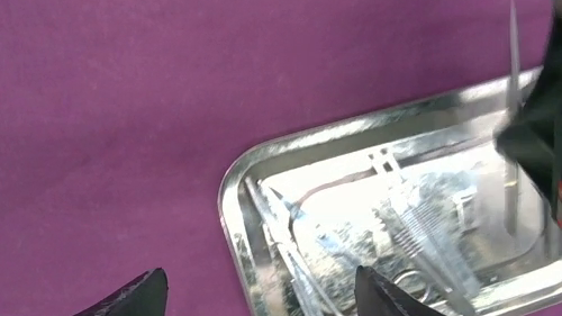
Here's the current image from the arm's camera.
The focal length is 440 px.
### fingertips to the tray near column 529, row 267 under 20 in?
Yes.

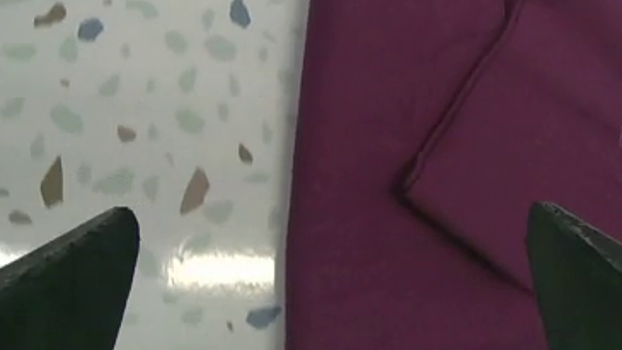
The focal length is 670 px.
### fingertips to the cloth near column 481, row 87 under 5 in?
No.

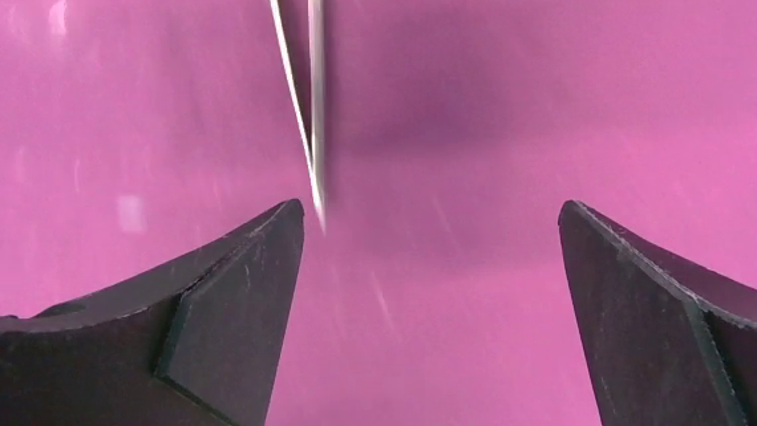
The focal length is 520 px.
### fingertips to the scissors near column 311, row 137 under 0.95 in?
No.

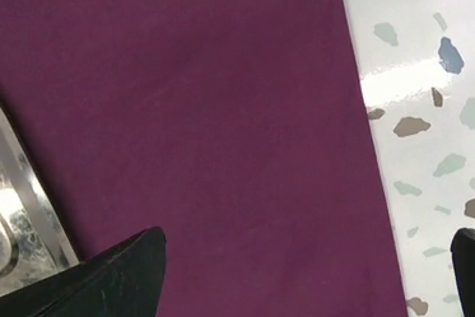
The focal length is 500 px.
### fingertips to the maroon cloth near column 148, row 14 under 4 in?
No.

